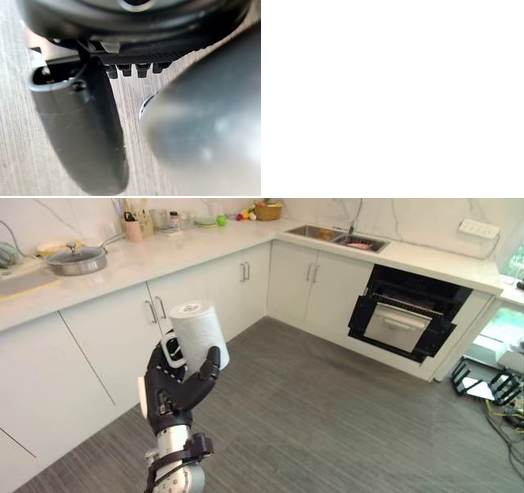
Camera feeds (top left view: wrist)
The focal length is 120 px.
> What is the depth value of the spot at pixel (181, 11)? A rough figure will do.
5 centimeters
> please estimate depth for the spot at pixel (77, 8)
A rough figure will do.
4 centimeters
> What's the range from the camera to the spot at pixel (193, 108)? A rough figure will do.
7 centimeters
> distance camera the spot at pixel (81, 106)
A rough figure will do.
5 centimeters
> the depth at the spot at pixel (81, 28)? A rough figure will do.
5 centimeters
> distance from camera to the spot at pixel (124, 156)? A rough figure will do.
8 centimeters
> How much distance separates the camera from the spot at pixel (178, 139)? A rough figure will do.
7 centimeters
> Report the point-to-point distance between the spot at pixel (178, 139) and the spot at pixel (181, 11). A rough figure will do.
6 centimeters
